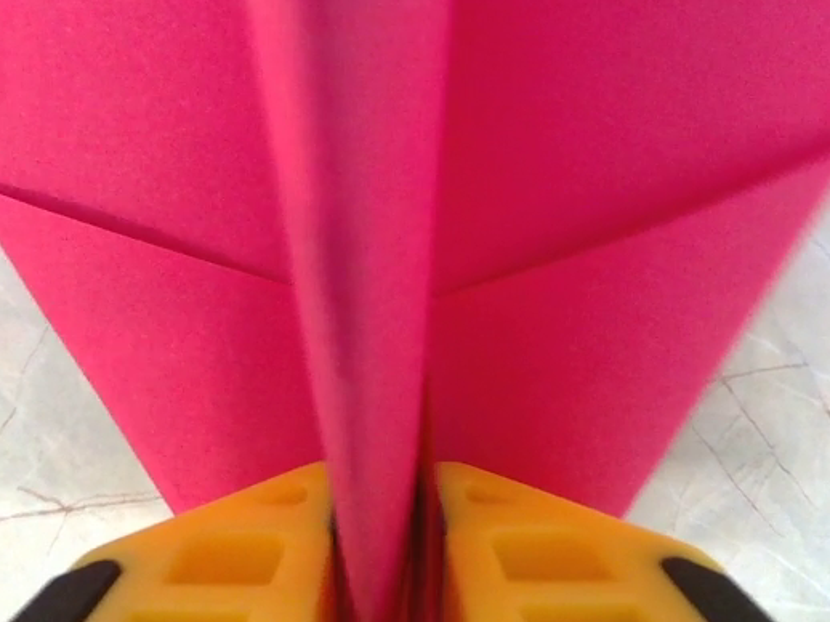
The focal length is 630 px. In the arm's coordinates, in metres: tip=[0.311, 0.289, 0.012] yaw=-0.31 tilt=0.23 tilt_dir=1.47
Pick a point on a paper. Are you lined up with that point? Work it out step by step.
Paper: at (332, 141)
Where the gripper would land: (387, 493)
Gap right in the image ≈ -0.005 m
Gap up in the image ≈ 0.051 m
Image right, in the arm's axes = (cos(yaw), sin(yaw)) = (cos(-0.31), sin(-0.31)) = (0.952, -0.305)
Image up, in the arm's axes = (-sin(yaw), cos(yaw)) = (0.305, 0.952)
Move = gap right × image right + gap up × image up = -0.005 × (0.952, -0.305) + 0.051 × (0.305, 0.952) = (0.011, 0.050) m
Target = tip + move = (0.311, 0.289) + (0.011, 0.050) = (0.322, 0.339) m
Length of the move = √(0.011² + 0.050²) = 0.051 m
Lined up (within 0.02 m)? 0.051 ≥ 0.02, so no
